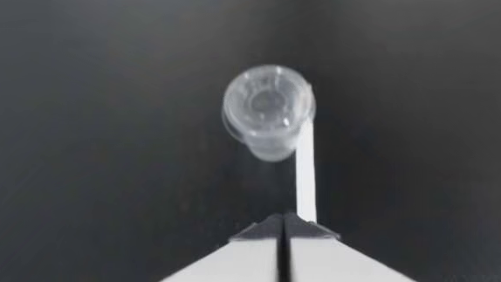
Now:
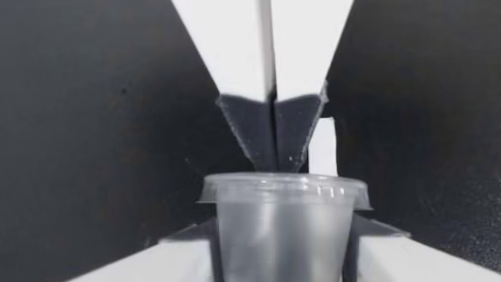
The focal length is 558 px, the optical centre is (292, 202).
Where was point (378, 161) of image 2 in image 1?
[332, 109]
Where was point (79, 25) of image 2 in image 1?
[168, 43]
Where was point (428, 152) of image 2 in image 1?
[360, 104]
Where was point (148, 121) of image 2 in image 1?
[208, 91]
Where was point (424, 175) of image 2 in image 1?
[357, 115]
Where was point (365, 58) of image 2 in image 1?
[327, 59]
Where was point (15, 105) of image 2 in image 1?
[132, 83]
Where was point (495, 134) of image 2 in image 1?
[396, 95]
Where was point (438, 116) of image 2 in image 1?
[366, 87]
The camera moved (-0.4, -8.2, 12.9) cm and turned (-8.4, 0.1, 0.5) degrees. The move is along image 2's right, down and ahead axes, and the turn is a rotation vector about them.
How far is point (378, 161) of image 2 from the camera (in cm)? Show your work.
Same point in image 1: (332, 109)
Lens distortion: small
Corrected for the turn = (332, 109) rotated by (8.4, -0.1, -0.5) degrees = (331, 22)
Shift in y = 22 - 161 = -139 px
Pixels from centre = 22 - 202 = -180 px
Depth = (focal length · move down - pixels from centre · move ahead) / shift = (558 · (-8.2) - (-180) · 12.9) / (-139) = (-4575.6 - (-2322)) / (-139) = -2253.6 / (-139) = 16.2 cm
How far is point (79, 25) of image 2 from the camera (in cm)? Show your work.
Same point in image 1: (168, 43)
Lens distortion: small
Corrected for the turn = (168, 43) rotated by (8.4, -0.1, -0.5) degrees = (158, -49)
Shift in x = 158 - 79 = 79 px
Pixels from centre = 158 - 292 = -134 px
Depth = (focal length · move right - pixels from centre · move ahead) / shift = (558 · (-0.4) - (-134) · 12.9) / 79 = (-223.2 - (-1728.6)) / 79 = 1505.4 / 79 = 19.1 cm
